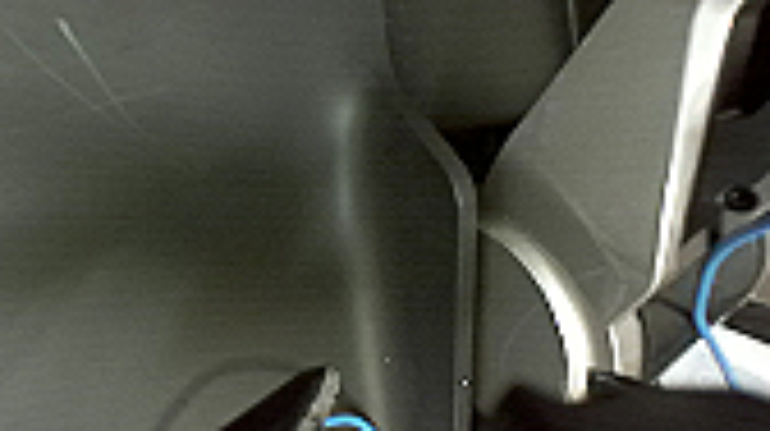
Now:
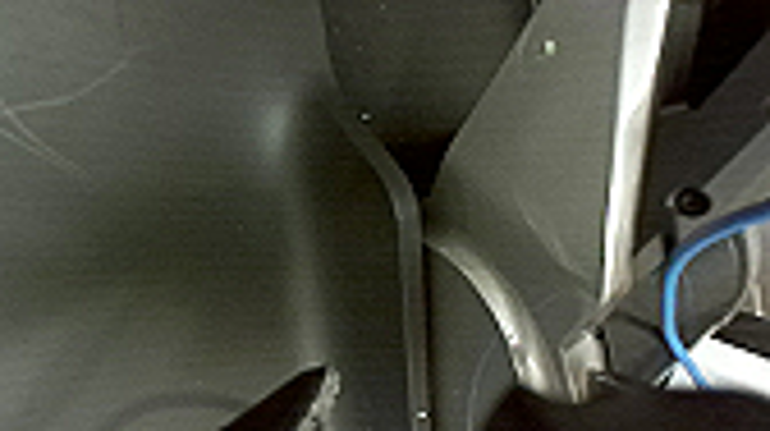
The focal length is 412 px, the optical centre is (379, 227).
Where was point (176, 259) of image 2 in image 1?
[252, 238]
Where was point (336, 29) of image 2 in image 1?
[388, 19]
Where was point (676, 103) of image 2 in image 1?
[731, 108]
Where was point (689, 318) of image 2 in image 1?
[715, 303]
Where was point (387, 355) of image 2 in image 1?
[436, 329]
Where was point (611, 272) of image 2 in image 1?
[661, 261]
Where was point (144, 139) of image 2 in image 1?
[228, 127]
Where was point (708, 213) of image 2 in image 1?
[754, 209]
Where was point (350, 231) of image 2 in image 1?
[409, 215]
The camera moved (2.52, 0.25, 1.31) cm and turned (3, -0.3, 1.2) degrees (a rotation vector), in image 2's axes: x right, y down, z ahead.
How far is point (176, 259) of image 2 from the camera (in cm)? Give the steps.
Same point in image 1: (252, 238)
Lens distortion: small
With the camera's turn undone = (252, 238) rotated by (-3, 0.3, -1.2) degrees = (254, 262)
Shift in x = 254 − 176 = 78 px
Pixels from centre = 254 − 379 = -125 px
Depth = (focal length × move right − pixels from centre × move ahead) ÷ shift = (412 × 2.52 − (-125) × 1.31) ÷ 78 = (1038.24 − (-163.75)) ÷ 78 = 1201.99 ÷ 78 = 15.4 cm
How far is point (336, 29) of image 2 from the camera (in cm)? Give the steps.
Same point in image 1: (388, 19)
Lens distortion: small
With the camera's turn undone = (388, 19) rotated by (-3, 0.3, -1.2) degrees = (386, 45)
Shift in x = 386 − 336 = 50 px
Pixels from centre = 386 − 379 = 7 px
Depth = (focal length × move right − pixels from centre × move ahead) ÷ shift = (412 × 2.52 − 7 × 1.31) ÷ 50 = (1038.24 − 9.17) ÷ 50 = 1029.07 ÷ 50 = 20.6 cm
